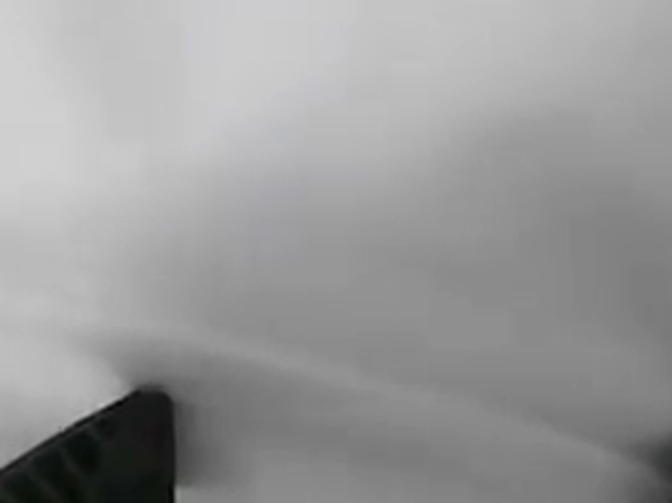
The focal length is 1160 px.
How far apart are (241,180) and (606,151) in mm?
32

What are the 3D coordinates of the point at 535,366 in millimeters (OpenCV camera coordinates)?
(19, 11, 116)

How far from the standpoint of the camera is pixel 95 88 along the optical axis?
3.95 inches

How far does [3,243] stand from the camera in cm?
10.8

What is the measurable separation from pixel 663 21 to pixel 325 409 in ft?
0.160

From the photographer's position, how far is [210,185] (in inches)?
4.15

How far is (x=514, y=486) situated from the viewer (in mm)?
124

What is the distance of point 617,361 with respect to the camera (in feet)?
0.382

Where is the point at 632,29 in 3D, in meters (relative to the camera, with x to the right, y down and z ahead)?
(0.025, -0.019, 0.100)

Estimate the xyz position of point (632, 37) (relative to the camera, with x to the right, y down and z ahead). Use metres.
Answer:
(0.025, -0.018, 0.100)

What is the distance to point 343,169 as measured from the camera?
0.105 m

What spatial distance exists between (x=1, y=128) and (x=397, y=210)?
0.121ft

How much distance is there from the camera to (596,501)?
4.93 inches

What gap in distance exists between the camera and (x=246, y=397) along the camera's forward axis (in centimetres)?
11.7

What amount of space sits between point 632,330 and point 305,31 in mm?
43

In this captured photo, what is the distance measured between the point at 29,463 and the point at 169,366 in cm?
1.8

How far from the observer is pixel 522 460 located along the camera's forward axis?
12.2cm

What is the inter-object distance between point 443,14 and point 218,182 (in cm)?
2.5
